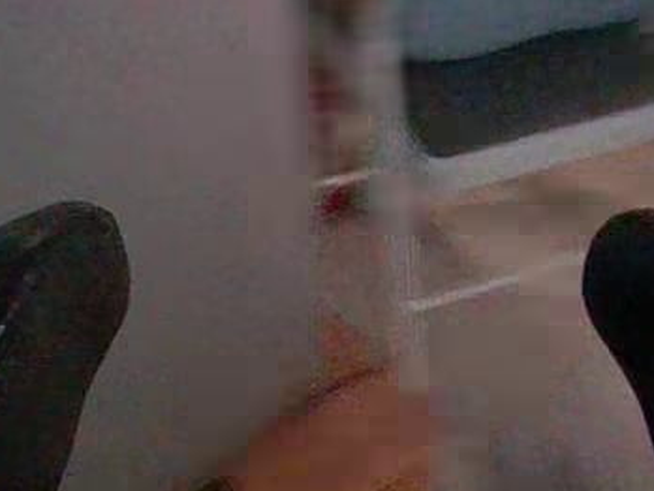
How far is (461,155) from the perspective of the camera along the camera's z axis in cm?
75.2

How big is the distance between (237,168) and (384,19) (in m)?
0.244

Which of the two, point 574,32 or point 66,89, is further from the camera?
point 574,32

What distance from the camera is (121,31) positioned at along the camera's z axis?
427mm

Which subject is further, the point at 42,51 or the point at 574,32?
the point at 574,32

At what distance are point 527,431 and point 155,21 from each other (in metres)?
0.714

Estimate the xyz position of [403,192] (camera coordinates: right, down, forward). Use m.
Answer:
(0.079, -0.055, 0.798)

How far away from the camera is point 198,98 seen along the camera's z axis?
48.9 cm

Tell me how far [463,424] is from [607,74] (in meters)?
0.449

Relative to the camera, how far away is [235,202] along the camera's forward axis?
1.833 ft

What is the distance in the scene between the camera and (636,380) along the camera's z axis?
0.325 ft

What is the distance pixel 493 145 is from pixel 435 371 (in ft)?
1.211

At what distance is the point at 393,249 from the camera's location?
841 millimetres

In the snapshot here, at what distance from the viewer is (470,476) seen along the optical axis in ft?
3.007

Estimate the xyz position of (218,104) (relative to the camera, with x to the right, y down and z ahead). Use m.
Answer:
(-0.071, -0.093, 0.502)

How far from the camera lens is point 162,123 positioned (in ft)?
1.570

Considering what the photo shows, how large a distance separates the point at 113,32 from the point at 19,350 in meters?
0.387

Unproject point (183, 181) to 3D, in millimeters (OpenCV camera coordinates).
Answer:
(-97, -43, 514)

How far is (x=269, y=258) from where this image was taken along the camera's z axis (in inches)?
24.49

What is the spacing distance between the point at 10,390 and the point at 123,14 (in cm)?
39.0
